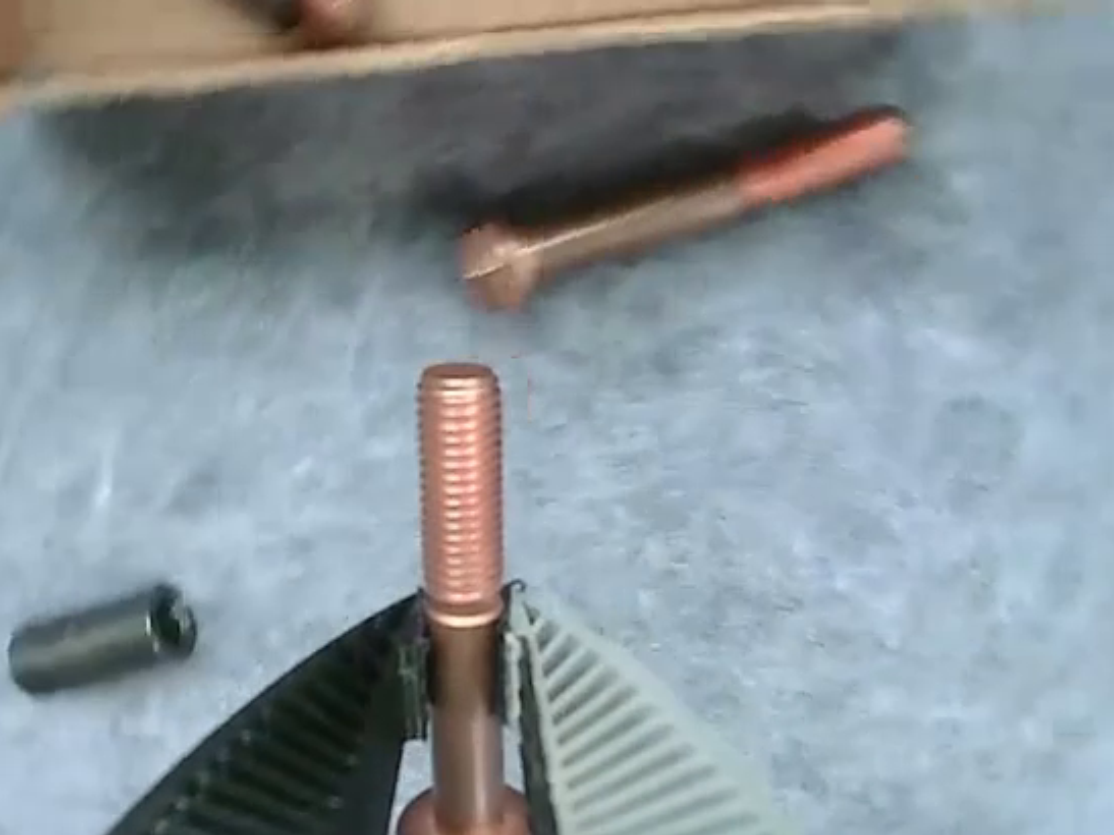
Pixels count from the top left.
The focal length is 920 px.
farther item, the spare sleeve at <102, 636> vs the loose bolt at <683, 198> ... The spare sleeve
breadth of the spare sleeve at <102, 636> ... 1.6 cm
